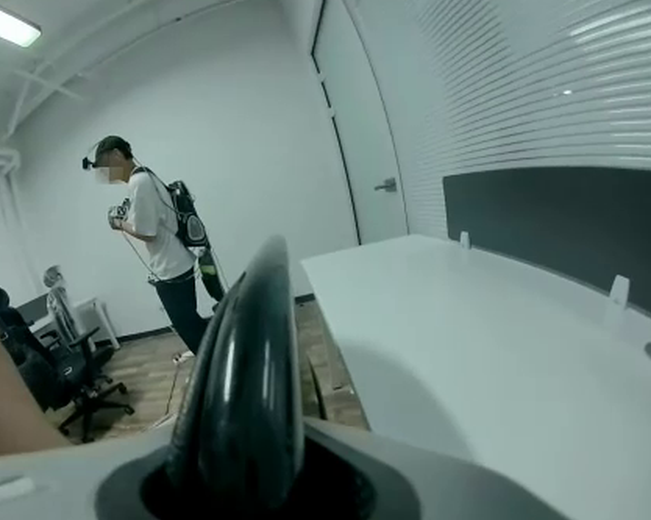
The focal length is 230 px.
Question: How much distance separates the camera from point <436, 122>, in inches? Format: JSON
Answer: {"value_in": 33.5}

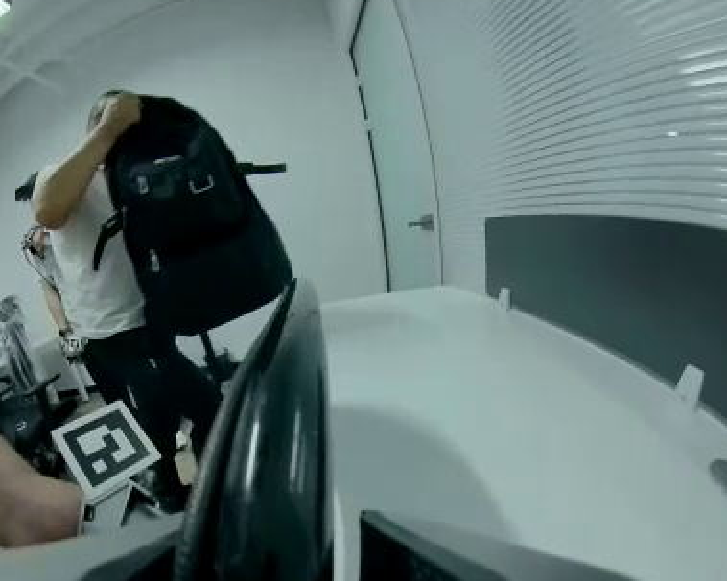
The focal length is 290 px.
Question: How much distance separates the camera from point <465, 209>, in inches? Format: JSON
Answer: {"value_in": 41.0}

